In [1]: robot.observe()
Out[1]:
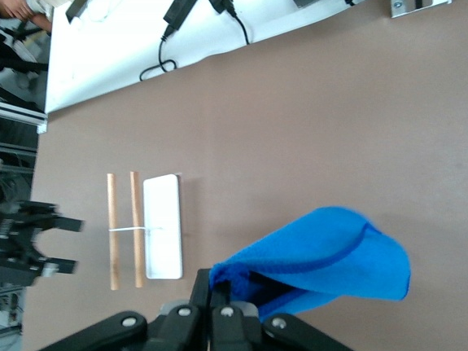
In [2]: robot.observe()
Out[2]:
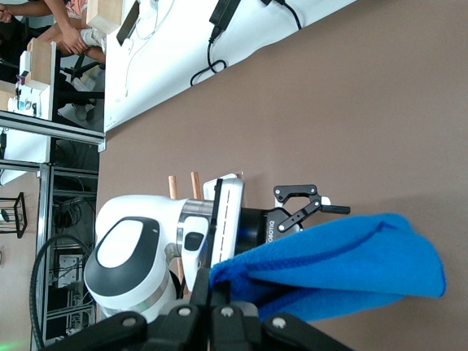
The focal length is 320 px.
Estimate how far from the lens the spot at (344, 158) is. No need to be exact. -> 57 cm.
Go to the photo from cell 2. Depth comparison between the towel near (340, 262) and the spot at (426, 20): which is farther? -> The spot at (426, 20).
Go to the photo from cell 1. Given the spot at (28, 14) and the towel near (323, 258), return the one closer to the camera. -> The towel near (323, 258).
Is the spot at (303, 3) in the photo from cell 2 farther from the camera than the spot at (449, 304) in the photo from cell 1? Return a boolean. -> True
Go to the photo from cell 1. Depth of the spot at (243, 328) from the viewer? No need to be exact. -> 11 cm.
